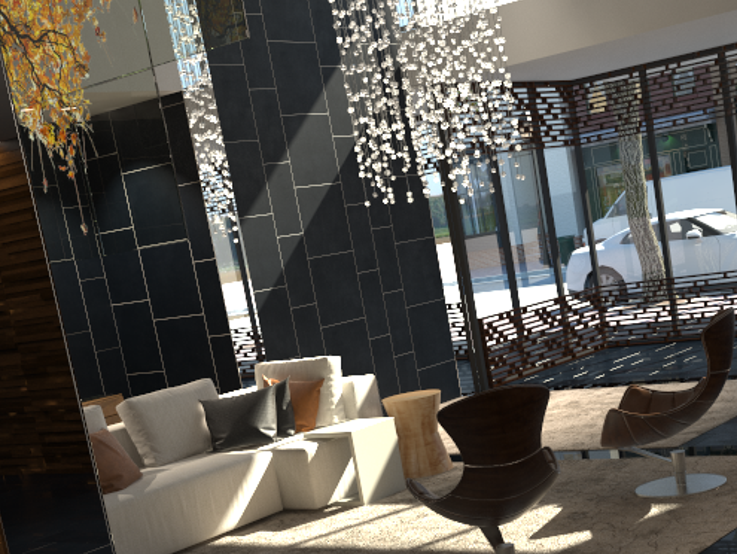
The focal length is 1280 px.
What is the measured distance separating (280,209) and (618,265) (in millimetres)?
4627

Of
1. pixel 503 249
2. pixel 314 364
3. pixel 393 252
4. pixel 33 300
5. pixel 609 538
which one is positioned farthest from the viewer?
pixel 503 249

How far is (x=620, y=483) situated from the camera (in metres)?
7.02

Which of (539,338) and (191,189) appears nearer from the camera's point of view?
(191,189)

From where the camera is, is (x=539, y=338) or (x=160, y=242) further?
(x=539, y=338)

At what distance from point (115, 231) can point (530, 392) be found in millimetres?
1664

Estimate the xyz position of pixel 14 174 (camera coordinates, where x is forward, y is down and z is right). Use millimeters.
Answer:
(3411, -242, -881)

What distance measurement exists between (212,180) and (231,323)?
1.05 metres

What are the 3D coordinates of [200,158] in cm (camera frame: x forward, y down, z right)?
(976, -83, -120)

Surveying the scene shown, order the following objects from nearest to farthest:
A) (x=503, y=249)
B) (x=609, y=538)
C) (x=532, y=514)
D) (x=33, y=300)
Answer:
(x=33, y=300) → (x=609, y=538) → (x=532, y=514) → (x=503, y=249)

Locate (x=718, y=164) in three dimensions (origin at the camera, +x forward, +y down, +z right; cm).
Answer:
(1267, -111, 344)

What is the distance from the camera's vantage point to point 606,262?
44.7ft

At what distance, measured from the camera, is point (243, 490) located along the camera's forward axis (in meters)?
7.59

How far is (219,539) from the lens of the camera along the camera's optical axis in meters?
7.43

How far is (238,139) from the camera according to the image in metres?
10.1

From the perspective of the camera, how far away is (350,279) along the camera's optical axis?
10.8m

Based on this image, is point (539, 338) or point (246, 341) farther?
point (539, 338)

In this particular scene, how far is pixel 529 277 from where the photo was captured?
1280cm

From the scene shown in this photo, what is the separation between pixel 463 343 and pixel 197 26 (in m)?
7.85

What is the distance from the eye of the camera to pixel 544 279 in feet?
42.6

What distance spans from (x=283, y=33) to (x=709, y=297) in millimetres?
5126

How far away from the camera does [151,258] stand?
1021 centimetres

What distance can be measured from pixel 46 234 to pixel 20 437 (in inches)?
69.1
